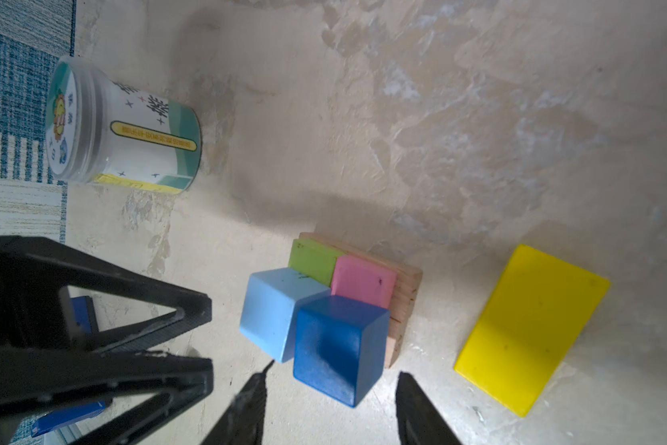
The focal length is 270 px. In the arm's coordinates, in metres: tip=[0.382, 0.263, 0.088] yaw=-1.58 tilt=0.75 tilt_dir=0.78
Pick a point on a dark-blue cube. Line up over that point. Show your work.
Dark-blue cube: pixel (342, 329)
Spot straight below the gripper: (342, 380)
Gap right in the image ≈ 0.001 m
Gap up in the image ≈ 0.018 m
Image right, in the arm's axes = (cos(yaw), sin(yaw)) = (cos(-1.58), sin(-1.58)) = (-0.009, -1.000)
Image up, in the arm's axes = (-sin(yaw), cos(yaw)) = (1.000, -0.009)
Move = gap right * image right + gap up * image up = 0.001 * (-0.009, -1.000) + 0.018 * (1.000, -0.009) = (0.018, -0.001) m
Goal = tip + move = (0.382, 0.263) + (0.018, -0.001) = (0.400, 0.262) m
Distance to move = sqrt(0.018^2 + (-0.001)^2) = 0.018 m
Lined up already (within 0.02 m)? 0.018 < 0.02, so yes
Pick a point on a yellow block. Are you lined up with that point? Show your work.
Yellow block: pixel (548, 294)
Spot straight below the gripper: (342, 380)
Gap right in the image ≈ 0.067 m
Gap up in the image ≈ 0.030 m
Image right, in the arm's axes = (cos(yaw), sin(yaw)) = (cos(-1.58), sin(-1.58)) = (-0.009, -1.000)
Image up, in the arm's axes = (-sin(yaw), cos(yaw)) = (1.000, -0.009)
Move = gap right * image right + gap up * image up = 0.067 * (-0.009, -1.000) + 0.030 * (1.000, -0.009) = (0.029, -0.067) m
Goal = tip + move = (0.382, 0.263) + (0.029, -0.067) = (0.411, 0.196) m
Distance to move = sqrt(0.029^2 + (-0.067)^2) = 0.073 m
Lined up (within 0.02 m)? 0.073 >= 0.02, so no
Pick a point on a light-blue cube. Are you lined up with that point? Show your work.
Light-blue cube: pixel (281, 289)
Spot straight below the gripper: (342, 380)
Gap right in the image ≈ -0.032 m
Gap up in the image ≈ 0.030 m
Image right, in the arm's axes = (cos(yaw), sin(yaw)) = (cos(-1.58), sin(-1.58)) = (-0.009, -1.000)
Image up, in the arm's axes = (-sin(yaw), cos(yaw)) = (1.000, -0.009)
Move = gap right * image right + gap up * image up = -0.032 * (-0.009, -1.000) + 0.030 * (1.000, -0.009) = (0.030, 0.032) m
Goal = tip + move = (0.382, 0.263) + (0.030, 0.032) = (0.412, 0.295) m
Distance to move = sqrt(0.030^2 + 0.032^2) = 0.044 m
Lined up (within 0.02 m)? 0.044 >= 0.02, so no
